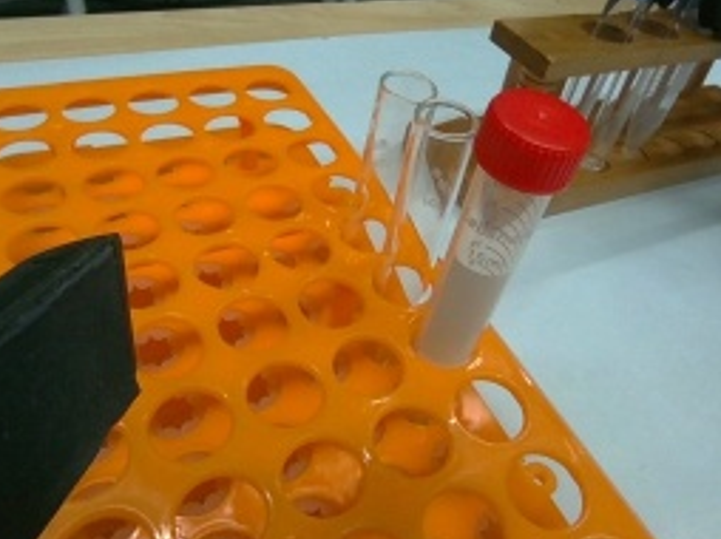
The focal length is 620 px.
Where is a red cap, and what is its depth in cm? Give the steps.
Pixel: (535, 134)
Opposite edges: (485, 117), (577, 163)
Size in pixels = √((577 − 485)² + (163 − 117)²) = 103 px
Actual size ≈ 1.9 cm
Depth = focal length × actual size ÷ size in pixels = 620 × 1.9 ÷ 103 = 11.4 cm
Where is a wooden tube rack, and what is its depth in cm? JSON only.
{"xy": [719, 134], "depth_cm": 35.9}
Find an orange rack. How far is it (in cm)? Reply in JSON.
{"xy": [310, 455], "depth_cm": 14.2}
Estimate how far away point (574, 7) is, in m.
0.583
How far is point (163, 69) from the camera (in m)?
0.339
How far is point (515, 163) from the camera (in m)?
0.114
